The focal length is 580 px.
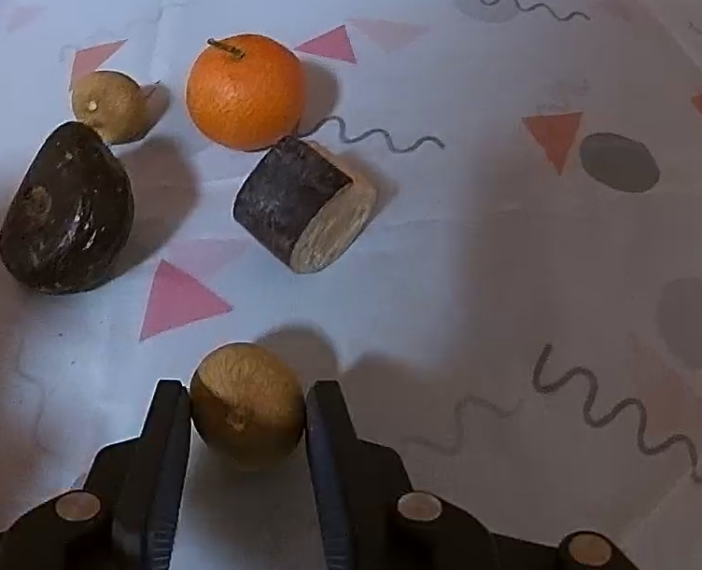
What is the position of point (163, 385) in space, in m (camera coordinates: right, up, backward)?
(-0.039, -0.022, -0.116)

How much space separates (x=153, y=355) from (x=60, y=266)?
35mm

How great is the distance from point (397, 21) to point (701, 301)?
0.537ft

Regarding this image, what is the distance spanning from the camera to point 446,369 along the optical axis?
145 millimetres

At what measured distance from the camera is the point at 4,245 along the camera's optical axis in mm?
145

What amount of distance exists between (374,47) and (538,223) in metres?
0.10

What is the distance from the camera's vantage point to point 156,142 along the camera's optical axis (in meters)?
0.19

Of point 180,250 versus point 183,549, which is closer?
point 183,549

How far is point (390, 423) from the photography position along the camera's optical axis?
0.14m

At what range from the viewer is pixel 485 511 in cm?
12.5

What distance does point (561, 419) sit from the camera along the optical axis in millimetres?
137

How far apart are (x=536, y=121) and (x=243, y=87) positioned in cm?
10.4

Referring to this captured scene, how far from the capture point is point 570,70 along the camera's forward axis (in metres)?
0.21

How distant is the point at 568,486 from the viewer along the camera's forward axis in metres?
0.13

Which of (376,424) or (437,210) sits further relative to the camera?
(437,210)

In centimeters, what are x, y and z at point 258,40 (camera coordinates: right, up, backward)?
(-2.8, 7.8, -17.0)

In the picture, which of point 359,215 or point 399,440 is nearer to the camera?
point 399,440
